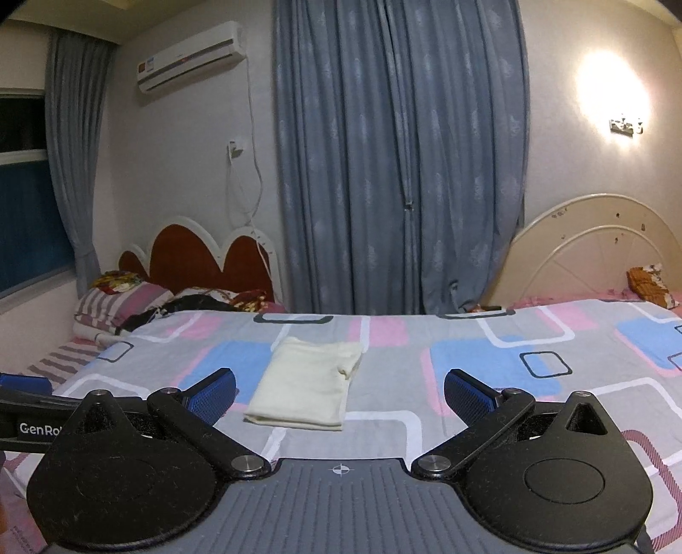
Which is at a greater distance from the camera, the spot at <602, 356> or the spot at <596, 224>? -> the spot at <596, 224>
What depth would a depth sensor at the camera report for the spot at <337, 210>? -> ~165 cm
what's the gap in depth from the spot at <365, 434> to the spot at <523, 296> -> ~118 cm
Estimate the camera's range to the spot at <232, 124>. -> ~169 cm
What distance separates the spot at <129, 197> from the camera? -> ~193 cm
